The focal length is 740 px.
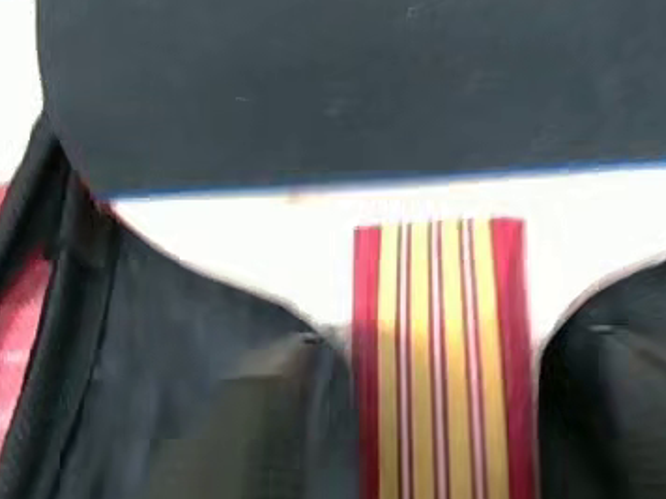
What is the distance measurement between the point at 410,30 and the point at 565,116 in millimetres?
29

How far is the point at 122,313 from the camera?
0.396ft

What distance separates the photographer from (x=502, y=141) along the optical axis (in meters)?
0.110

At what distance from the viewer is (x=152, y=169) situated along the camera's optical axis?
0.395 feet

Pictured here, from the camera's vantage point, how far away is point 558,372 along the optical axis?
0.326 ft

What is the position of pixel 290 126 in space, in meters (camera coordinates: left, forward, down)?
(0.006, 0.118, -0.019)

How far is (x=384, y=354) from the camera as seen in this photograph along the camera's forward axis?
100 mm

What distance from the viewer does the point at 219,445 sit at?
0.074 meters

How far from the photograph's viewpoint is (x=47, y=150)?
134 millimetres

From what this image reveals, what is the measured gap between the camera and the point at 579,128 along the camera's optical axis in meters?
0.108

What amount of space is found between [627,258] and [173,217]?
68mm

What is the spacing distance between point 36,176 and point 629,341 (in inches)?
4.02

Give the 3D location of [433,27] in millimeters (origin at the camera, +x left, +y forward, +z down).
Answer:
(-16, 119, -35)

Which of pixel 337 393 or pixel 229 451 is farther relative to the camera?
pixel 337 393

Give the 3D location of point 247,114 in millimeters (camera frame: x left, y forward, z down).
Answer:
(13, 121, -21)

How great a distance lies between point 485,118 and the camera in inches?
4.39

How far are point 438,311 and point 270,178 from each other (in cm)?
3.5

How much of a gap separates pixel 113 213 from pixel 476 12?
6.6cm

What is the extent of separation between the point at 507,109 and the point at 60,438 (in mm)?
92

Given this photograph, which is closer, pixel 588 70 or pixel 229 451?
pixel 229 451

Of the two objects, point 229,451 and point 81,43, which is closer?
point 229,451
